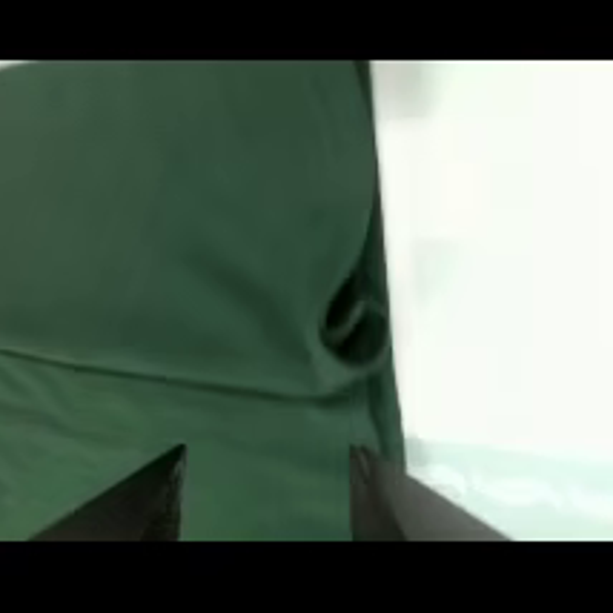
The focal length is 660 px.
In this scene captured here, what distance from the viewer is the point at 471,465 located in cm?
26.5

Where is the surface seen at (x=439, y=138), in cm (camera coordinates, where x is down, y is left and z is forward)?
(-5.4, -4.3, 22.0)

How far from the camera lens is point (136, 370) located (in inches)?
13.37

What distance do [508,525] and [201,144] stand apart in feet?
0.646

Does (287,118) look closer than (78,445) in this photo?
Yes

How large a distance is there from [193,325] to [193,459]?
80 mm

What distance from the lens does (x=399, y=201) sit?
0.235 metres

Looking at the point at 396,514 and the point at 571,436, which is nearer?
the point at 396,514

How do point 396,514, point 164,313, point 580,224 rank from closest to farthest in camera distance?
1. point 396,514
2. point 580,224
3. point 164,313

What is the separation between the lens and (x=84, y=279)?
332mm

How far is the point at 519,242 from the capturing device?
22.2 centimetres

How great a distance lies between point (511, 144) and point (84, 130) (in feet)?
0.610

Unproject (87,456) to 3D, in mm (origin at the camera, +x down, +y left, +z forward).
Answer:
(91, 132, 386)

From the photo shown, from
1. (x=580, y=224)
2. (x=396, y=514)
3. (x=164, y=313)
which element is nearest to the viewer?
(x=396, y=514)

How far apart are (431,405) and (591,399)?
0.189 feet

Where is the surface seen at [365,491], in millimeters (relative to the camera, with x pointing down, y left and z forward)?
(49, -16, 174)

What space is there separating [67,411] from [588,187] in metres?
0.304

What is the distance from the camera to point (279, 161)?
25.4cm

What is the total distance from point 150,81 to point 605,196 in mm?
175

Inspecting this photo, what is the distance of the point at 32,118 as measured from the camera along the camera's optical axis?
0.308m

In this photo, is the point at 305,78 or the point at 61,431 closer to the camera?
the point at 305,78

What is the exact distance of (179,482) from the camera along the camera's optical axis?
17.5 centimetres

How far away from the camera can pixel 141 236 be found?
30.2 cm
